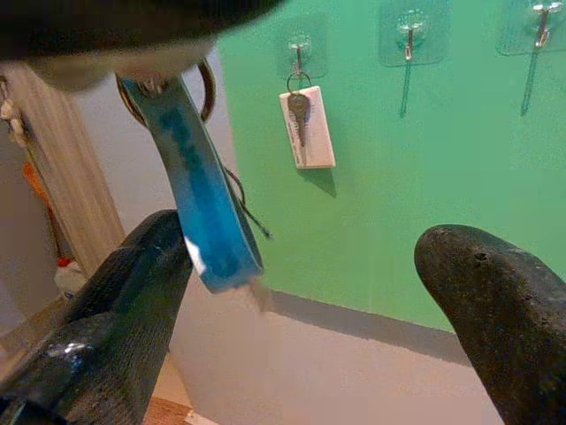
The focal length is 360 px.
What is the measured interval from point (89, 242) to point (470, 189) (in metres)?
0.936

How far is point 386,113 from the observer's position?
1.063ft

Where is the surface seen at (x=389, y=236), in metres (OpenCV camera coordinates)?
(0.114, 0.030, 0.373)

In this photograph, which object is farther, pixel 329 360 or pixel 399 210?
pixel 329 360

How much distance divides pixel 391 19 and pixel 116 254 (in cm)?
30.2

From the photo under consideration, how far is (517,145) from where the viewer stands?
11.43 inches

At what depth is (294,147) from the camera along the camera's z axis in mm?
372

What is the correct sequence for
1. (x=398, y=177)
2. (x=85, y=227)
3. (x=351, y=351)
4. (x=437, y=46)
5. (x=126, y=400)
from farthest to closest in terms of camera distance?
(x=85, y=227) → (x=351, y=351) → (x=398, y=177) → (x=437, y=46) → (x=126, y=400)

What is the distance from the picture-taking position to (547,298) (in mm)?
62

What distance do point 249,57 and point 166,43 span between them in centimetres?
33.0

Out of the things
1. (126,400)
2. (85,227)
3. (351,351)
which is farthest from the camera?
(85,227)

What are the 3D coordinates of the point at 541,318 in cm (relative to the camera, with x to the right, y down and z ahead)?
(4.5, 1.9, 6.0)

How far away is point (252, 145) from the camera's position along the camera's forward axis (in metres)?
0.400

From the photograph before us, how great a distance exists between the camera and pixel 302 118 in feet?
1.148

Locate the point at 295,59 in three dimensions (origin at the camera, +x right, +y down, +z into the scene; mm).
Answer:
(14, -142, 339)

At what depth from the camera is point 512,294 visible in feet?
0.219

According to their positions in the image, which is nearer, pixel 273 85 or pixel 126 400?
pixel 126 400

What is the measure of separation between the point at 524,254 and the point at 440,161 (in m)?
0.270

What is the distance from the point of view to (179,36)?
0.053m

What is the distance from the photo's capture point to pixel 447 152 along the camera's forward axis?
12.41 inches

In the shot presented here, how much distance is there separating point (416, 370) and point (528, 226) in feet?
0.801

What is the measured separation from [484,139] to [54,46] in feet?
1.067

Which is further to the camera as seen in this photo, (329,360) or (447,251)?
(329,360)
